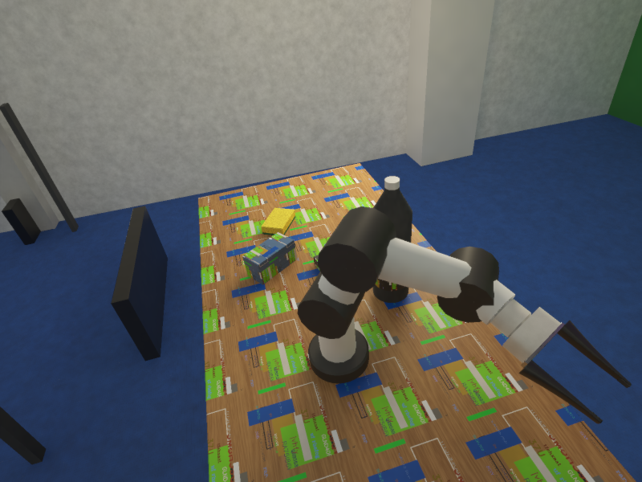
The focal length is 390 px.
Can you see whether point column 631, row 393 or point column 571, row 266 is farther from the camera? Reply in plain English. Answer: Point column 571, row 266 lies farther out.
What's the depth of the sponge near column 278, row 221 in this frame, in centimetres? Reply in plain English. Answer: The camera is 122.2 cm from the sponge near column 278, row 221.
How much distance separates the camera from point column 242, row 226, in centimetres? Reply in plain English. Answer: The camera is 127.1 cm from point column 242, row 226.
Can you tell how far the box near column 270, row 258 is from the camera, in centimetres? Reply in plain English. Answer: I'd say 101.8 cm.
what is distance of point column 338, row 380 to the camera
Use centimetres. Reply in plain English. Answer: About 76.8 cm from the camera.
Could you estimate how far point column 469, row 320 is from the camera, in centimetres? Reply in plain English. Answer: The depth is 70.6 cm.
